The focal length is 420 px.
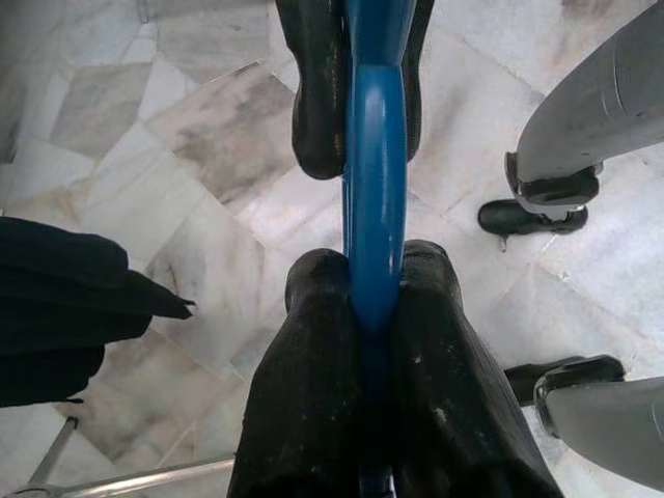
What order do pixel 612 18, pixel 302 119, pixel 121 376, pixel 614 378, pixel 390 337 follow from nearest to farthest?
pixel 390 337, pixel 302 119, pixel 614 378, pixel 612 18, pixel 121 376

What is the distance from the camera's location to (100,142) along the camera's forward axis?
1061mm

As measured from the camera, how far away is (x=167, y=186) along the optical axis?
994 mm

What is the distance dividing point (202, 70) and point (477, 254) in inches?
30.53

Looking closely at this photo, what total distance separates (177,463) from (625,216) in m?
1.009

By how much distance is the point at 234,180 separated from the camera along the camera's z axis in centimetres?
95.1

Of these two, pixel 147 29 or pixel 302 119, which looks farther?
pixel 147 29

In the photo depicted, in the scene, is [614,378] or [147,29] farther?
[147,29]

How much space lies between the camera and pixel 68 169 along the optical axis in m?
1.075

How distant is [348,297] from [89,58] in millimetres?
1333

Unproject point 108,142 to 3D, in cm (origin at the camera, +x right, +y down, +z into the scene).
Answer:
(-57.5, -28.0, 105.4)

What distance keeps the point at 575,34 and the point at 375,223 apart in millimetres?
961

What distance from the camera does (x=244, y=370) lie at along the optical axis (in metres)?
0.890

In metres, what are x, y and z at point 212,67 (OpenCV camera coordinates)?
(-0.297, -0.448, 1.007)

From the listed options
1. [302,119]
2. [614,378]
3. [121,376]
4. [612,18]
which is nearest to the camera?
[302,119]

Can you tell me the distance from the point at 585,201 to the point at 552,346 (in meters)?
0.392

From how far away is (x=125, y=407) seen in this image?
0.948 meters

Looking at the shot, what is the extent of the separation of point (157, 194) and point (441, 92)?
68.5 centimetres

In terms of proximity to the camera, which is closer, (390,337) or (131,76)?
(390,337)

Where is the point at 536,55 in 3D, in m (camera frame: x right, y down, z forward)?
(0.395, -0.387, 0.815)

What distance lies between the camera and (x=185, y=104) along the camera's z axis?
1.012m

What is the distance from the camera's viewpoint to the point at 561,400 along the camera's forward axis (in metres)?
0.398

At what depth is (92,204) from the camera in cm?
104.1
